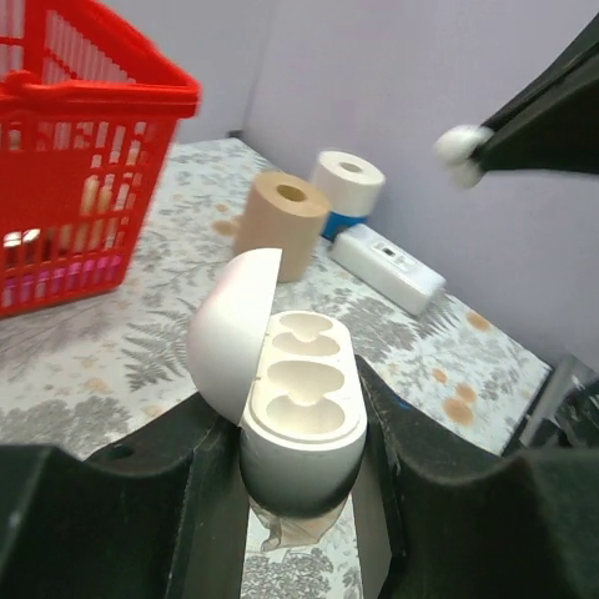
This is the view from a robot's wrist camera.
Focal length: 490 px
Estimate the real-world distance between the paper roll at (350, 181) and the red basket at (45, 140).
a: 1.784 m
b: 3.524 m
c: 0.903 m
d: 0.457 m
d
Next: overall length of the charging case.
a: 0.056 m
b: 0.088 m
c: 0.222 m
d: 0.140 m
a
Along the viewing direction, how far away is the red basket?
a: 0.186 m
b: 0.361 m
b
